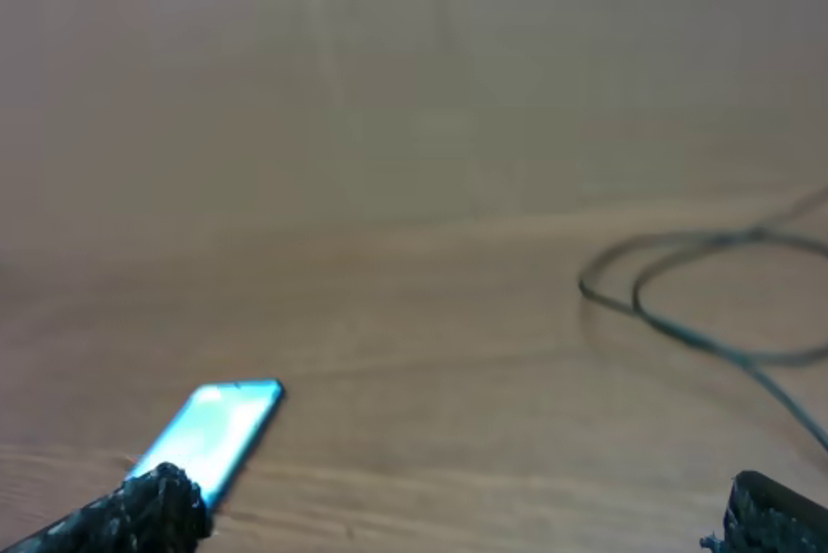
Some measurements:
**How close are the fingertips to the phone, distance-wise in m?**
Around 0.332 m

